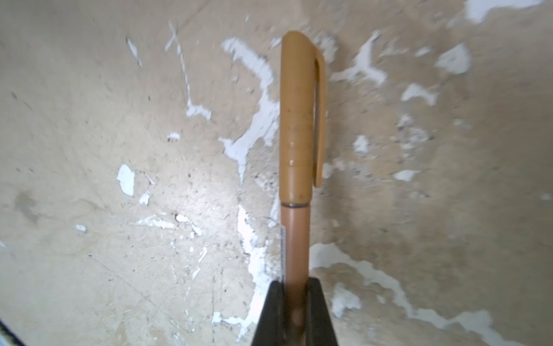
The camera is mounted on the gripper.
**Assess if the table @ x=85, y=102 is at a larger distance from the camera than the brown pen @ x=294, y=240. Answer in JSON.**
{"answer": true}

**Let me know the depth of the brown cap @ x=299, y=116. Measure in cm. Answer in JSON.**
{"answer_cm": 8}

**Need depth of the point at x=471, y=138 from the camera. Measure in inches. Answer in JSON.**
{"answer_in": 4}

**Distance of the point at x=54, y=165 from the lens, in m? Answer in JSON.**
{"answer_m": 0.15}

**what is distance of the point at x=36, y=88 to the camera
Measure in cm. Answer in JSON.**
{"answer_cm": 15}

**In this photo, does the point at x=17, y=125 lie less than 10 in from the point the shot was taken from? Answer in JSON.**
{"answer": true}

